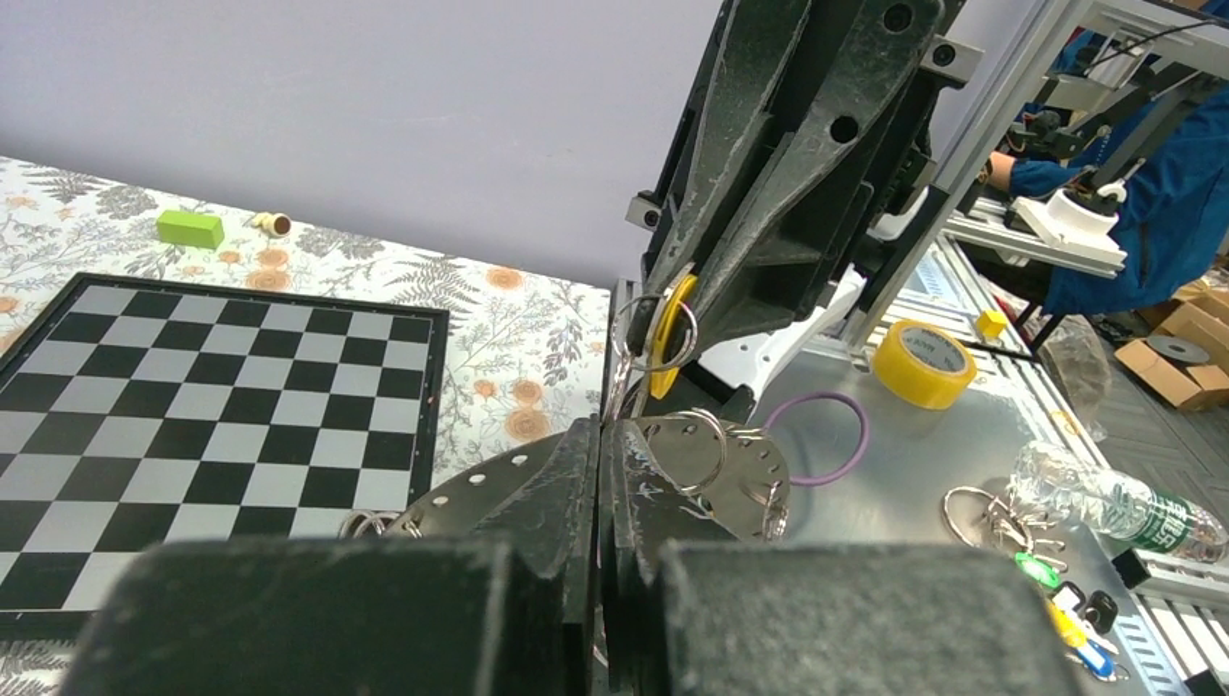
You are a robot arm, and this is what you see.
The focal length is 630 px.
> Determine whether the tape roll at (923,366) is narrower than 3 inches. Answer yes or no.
No
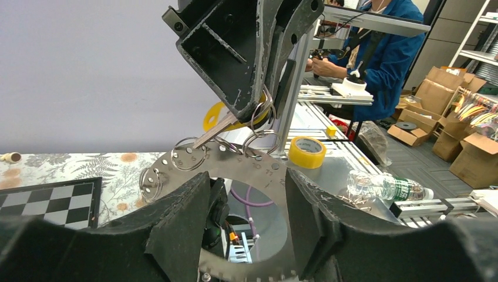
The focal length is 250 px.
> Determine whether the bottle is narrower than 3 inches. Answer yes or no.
Yes
